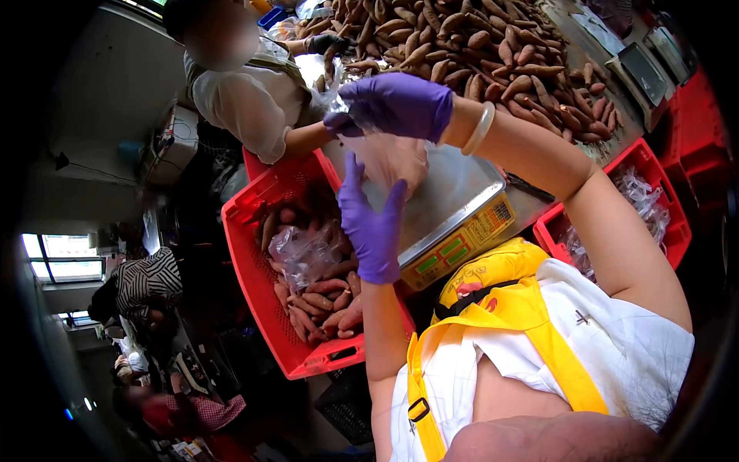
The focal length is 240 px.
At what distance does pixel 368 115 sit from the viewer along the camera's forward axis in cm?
25.9

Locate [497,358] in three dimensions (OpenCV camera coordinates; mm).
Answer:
(111, 122, 184)

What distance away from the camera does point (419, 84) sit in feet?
0.654

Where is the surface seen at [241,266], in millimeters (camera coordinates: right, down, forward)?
(-466, 118, 678)

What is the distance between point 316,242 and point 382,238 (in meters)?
0.453

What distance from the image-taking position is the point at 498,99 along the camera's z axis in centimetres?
54.0

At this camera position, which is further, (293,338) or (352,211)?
(293,338)

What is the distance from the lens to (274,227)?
0.774 meters

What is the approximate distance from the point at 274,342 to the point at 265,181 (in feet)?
1.728

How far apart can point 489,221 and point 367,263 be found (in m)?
0.369

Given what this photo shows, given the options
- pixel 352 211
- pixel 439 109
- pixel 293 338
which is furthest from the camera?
pixel 293 338

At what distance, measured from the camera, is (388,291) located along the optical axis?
0.348 m

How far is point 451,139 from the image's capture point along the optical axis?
0.227 metres

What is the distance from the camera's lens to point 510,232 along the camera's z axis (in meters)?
0.600

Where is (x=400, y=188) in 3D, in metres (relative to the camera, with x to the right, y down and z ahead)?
(0.023, -0.053, 0.292)

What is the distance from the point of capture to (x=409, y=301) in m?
0.698

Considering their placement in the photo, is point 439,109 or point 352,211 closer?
point 439,109

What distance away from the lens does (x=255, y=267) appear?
29.19 inches

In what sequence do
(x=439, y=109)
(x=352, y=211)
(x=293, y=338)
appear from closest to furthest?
(x=439, y=109) → (x=352, y=211) → (x=293, y=338)

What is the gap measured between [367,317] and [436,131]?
0.277m

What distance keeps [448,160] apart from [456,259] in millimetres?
245

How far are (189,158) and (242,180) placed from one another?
50.6 cm
